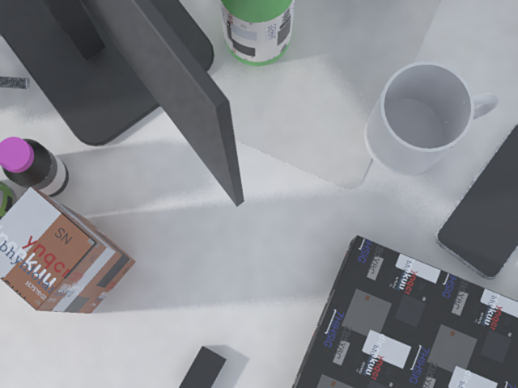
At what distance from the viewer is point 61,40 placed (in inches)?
33.01

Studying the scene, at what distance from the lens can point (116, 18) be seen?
0.52 meters

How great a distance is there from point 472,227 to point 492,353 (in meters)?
0.13

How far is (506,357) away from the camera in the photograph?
2.435 feet

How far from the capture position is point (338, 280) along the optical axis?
75.9cm

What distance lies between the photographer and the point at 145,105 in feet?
2.71

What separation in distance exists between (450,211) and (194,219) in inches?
10.16

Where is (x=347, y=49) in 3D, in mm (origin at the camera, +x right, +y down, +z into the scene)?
(93, -151, 846)

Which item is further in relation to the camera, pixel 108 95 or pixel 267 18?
pixel 108 95

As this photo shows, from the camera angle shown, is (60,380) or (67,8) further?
(60,380)

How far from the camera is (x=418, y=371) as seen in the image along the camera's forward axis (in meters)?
0.74

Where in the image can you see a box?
(57, 256)

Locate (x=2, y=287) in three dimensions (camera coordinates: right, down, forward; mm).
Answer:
(-256, 94, 810)

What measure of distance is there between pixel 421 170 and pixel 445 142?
3.7cm

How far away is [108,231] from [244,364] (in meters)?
0.19

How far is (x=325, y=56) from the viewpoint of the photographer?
84.5cm

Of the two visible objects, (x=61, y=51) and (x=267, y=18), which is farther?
(x=61, y=51)

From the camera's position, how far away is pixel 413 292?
752 millimetres
